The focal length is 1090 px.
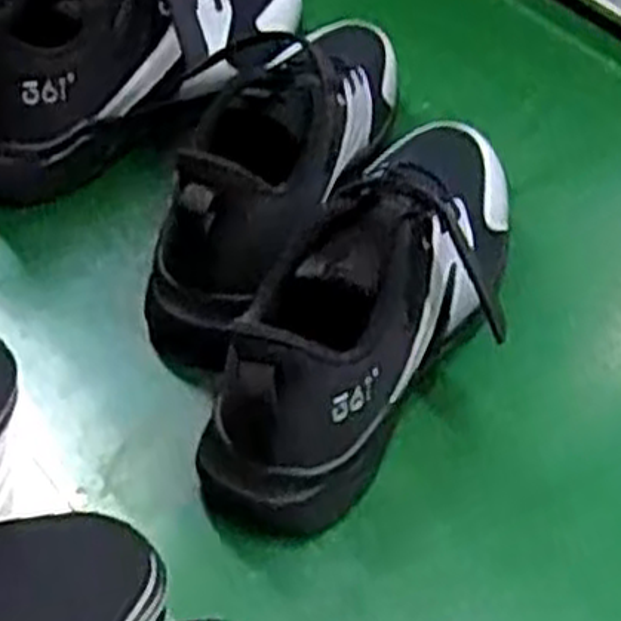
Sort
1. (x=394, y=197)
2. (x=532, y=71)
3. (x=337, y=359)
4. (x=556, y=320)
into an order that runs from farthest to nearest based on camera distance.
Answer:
(x=532, y=71) → (x=556, y=320) → (x=394, y=197) → (x=337, y=359)

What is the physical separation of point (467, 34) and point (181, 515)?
1.495ft

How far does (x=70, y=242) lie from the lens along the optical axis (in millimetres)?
692

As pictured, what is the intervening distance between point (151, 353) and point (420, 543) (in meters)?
0.18

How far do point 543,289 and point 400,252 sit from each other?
0.16 meters

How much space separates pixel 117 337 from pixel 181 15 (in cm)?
22.9

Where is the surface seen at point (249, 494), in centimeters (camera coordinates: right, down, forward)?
(-2.8, 8.7, 53.1)

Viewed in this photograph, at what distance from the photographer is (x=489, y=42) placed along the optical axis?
83.0 cm

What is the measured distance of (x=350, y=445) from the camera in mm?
528

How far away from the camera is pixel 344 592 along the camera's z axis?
53.0 centimetres

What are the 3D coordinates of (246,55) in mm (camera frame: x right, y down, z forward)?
(-39, -154, 651)

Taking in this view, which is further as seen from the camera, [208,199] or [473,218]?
[473,218]

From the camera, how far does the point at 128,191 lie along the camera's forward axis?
699mm

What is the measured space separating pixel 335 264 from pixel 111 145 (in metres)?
0.23

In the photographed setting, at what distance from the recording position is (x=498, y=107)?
0.78 metres

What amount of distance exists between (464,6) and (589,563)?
1.589 ft

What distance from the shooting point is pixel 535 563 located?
0.55 meters

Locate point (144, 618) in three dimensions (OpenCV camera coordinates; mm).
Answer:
(-63, 118, 435)

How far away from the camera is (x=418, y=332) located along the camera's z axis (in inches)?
21.68

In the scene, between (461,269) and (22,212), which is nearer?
(461,269)

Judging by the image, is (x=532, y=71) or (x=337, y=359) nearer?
(x=337, y=359)

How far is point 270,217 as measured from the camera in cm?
55.7

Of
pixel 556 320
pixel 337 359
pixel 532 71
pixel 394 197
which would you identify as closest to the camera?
pixel 337 359
